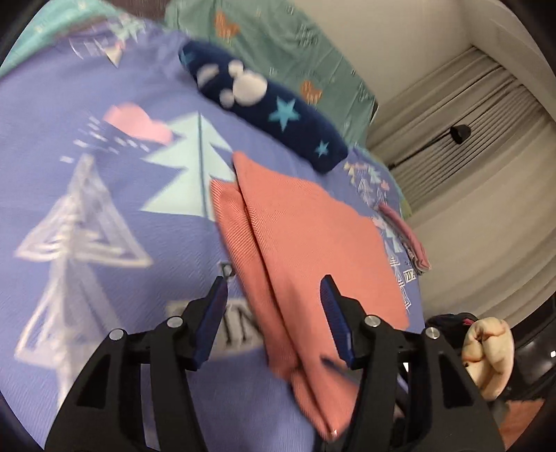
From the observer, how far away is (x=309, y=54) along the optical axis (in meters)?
0.819

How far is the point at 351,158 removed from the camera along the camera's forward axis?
978 mm

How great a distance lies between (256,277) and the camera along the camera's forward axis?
15.1 cm

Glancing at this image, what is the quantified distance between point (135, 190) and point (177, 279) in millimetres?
70

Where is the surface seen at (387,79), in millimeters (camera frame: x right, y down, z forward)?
(879, -1158, 1217)

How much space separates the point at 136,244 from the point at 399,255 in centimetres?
63.2

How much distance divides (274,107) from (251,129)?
0.194ft

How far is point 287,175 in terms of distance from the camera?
29.5 cm

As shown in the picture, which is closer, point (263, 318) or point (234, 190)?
point (263, 318)

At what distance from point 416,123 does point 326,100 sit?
2.718 ft

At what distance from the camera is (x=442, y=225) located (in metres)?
1.070

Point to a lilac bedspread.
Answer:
(87, 104)

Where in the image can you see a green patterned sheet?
(278, 38)

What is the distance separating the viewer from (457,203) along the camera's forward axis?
1.006m

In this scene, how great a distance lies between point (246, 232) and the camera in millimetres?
169

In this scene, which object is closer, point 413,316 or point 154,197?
point 154,197

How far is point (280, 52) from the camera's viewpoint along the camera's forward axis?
756mm

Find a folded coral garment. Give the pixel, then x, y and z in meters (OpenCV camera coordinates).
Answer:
[312,243], at (0.039, 0.018, 0.225)

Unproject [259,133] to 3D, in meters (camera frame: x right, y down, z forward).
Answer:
(-0.028, -0.152, 0.328)

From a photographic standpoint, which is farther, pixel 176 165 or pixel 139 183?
pixel 176 165
